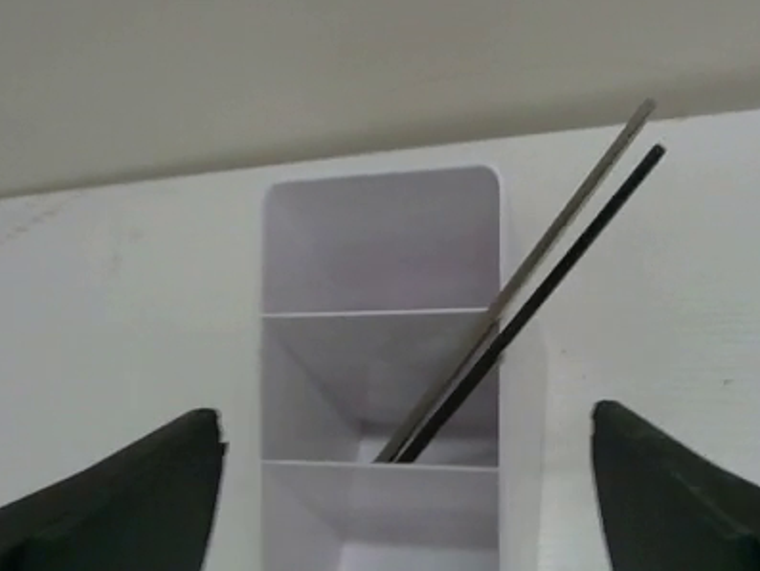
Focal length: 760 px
The picture puts the white organizer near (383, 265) at a depth of 320 millimetres.
The thin grey chopstick near (491, 319) is located 118 millimetres from the end effector's fingertips.
To line the gripper up with the white organizer, it needs to move 15 millimetres to the left.
